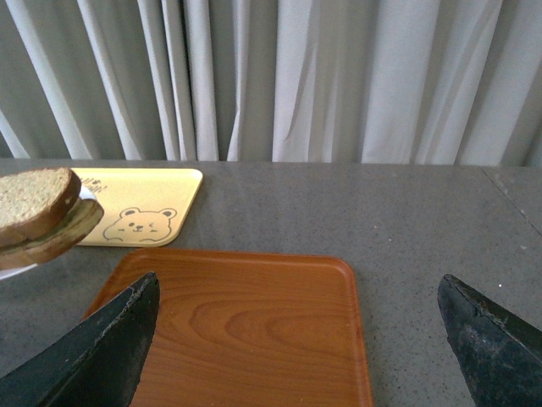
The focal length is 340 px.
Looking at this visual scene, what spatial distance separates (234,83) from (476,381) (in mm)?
628

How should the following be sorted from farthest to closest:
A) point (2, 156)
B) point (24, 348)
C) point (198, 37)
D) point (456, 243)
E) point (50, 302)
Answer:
point (2, 156), point (198, 37), point (456, 243), point (50, 302), point (24, 348)

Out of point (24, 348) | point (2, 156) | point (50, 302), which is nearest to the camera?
point (24, 348)

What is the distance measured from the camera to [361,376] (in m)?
0.322

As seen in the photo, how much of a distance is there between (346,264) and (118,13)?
0.581 meters

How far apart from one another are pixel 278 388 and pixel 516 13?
0.640 meters

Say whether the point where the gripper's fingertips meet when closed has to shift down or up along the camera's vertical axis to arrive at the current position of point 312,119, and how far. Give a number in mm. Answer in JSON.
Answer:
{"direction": "up", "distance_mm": 187}

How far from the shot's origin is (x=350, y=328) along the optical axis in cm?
36.7

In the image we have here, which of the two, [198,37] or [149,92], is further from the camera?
[149,92]

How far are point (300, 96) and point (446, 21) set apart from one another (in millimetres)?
257

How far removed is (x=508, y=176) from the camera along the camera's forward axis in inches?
25.60

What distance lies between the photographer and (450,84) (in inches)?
22.67

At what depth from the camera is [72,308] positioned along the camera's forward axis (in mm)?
402

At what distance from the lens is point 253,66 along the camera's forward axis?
24.04 inches

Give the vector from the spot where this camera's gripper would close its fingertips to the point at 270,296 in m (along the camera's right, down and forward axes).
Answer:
(-0.009, 0.084, 0.306)

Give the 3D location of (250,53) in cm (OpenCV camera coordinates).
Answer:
(-3.7, -27.3, 59.7)

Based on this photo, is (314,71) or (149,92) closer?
(314,71)

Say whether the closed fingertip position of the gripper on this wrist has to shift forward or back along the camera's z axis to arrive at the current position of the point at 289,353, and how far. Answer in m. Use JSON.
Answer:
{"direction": "forward", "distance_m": 0.244}

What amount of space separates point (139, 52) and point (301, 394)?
2.058 feet

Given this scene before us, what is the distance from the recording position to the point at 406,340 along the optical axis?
35.8cm

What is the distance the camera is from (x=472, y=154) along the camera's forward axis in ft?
2.191

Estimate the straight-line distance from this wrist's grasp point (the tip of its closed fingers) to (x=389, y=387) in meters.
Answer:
0.282

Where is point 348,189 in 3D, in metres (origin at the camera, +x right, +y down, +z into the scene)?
(0.141, -0.033, 0.618)

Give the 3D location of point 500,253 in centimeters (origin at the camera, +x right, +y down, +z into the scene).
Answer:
(32.0, 6.4, 46.7)

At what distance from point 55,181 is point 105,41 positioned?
0.362m

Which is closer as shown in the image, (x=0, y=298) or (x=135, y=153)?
(x=0, y=298)

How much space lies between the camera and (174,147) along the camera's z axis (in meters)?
0.710
